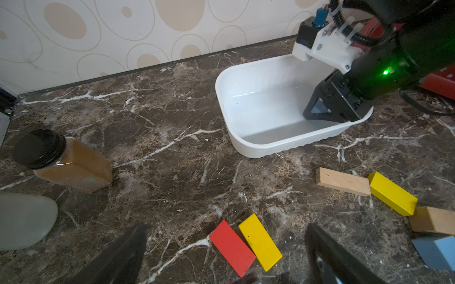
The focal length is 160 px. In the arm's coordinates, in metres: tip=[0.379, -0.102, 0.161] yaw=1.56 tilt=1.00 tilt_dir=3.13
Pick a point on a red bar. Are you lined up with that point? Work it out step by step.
Red bar: at (232, 247)
Where the gripper would land if lowered vertically: (226, 236)
Error right in the picture ~ 0.008 m
Error up in the picture ~ -0.012 m
Picture right, in the arm's axes = (cos(yaw), sin(yaw)) = (cos(1.56), sin(1.56)) = (0.011, 1.000)
Picture up, in the arm's axes = (-sin(yaw), cos(yaw)) = (-1.000, 0.011)
Move = error right * picture right + error up * picture up = 0.008 * (0.011, 1.000) + (-0.012) * (-1.000, 0.011) = (0.012, 0.008) m
Target = tip + move = (0.379, -0.102) + (0.012, 0.008) = (0.391, -0.094) m
Distance to move = sqrt(0.012**2 + 0.008**2) = 0.014 m
Lined up (within 0.02 m)? 0.014 < 0.02, so yes
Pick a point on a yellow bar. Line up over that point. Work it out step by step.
Yellow bar: at (260, 241)
Where the gripper would land if lowered vertically: (226, 236)
Error right in the picture ~ 0.045 m
Error up in the picture ~ -0.006 m
Picture right, in the arm's axes = (cos(yaw), sin(yaw)) = (cos(1.56), sin(1.56)) = (0.011, 1.000)
Picture up, in the arm's axes = (-sin(yaw), cos(yaw)) = (-1.000, 0.011)
Move = error right * picture right + error up * picture up = 0.045 * (0.011, 1.000) + (-0.006) * (-1.000, 0.011) = (0.006, 0.045) m
Target = tip + move = (0.379, -0.102) + (0.006, 0.045) = (0.385, -0.057) m
Distance to move = sqrt(0.006**2 + 0.045**2) = 0.045 m
Lined up before moving (within 0.02 m)? 0.045 >= 0.02, so no
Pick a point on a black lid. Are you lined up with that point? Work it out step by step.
Black lid: at (38, 148)
Where the gripper would land if lowered vertically: (226, 236)
Error right in the picture ~ -0.204 m
Error up in the picture ~ 0.077 m
Picture right, in the arm's axes = (cos(yaw), sin(yaw)) = (cos(1.56), sin(1.56)) = (0.011, 1.000)
Picture up, in the arm's axes = (-sin(yaw), cos(yaw)) = (-1.000, 0.011)
Move = error right * picture right + error up * picture up = -0.204 * (0.011, 1.000) + 0.077 * (-1.000, 0.011) = (-0.079, -0.203) m
Target = tip + move = (0.379, -0.102) + (-0.079, -0.203) = (0.300, -0.305) m
Distance to move = sqrt((-0.079)**2 + (-0.203)**2) = 0.218 m
Lined up (within 0.02 m)? 0.218 >= 0.02, so no
